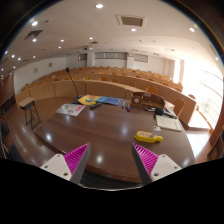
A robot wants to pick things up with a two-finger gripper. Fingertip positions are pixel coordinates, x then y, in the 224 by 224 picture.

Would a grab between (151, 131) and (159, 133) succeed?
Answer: Yes

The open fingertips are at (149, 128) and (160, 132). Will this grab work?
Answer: Yes

